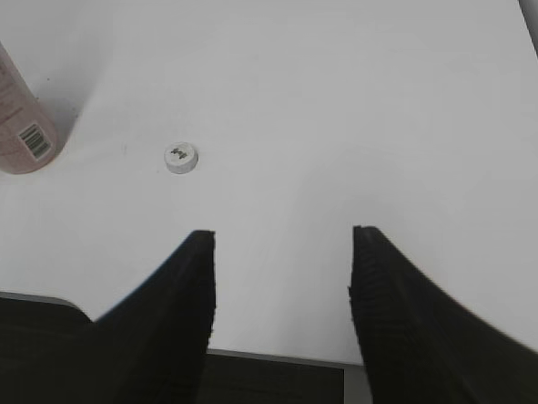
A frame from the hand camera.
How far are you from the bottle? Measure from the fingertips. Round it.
35 cm
